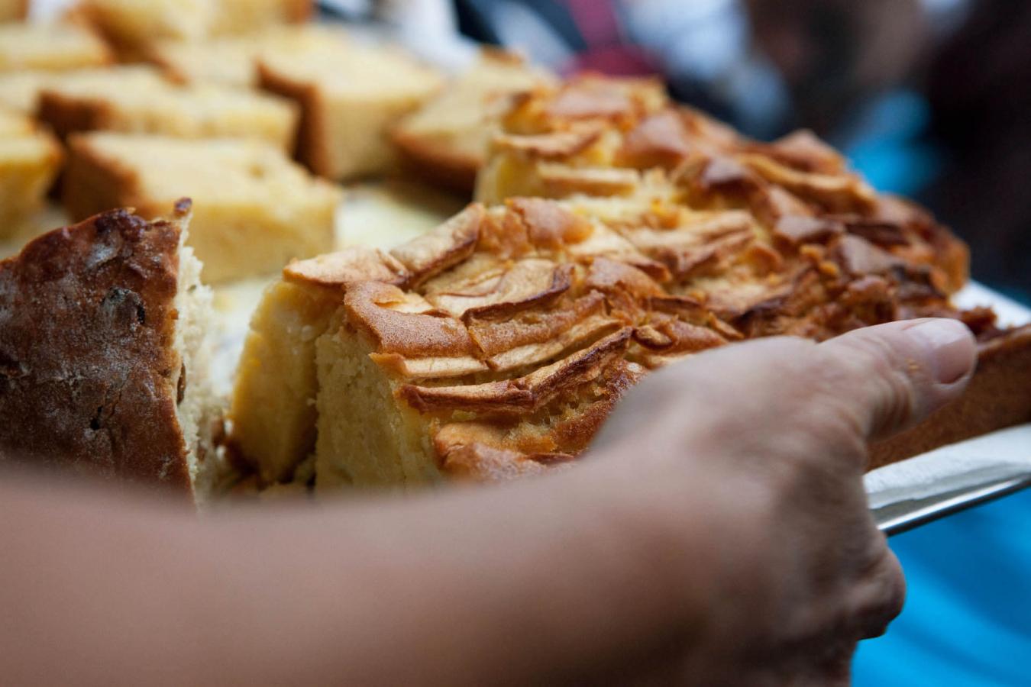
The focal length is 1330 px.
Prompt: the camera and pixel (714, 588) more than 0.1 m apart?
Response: Yes

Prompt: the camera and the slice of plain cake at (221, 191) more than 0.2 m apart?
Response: Yes

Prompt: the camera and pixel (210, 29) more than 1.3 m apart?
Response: No

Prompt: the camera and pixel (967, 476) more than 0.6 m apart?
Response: No

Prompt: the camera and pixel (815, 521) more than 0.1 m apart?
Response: Yes

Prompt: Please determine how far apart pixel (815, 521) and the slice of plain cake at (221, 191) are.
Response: Roughly 0.278 m.

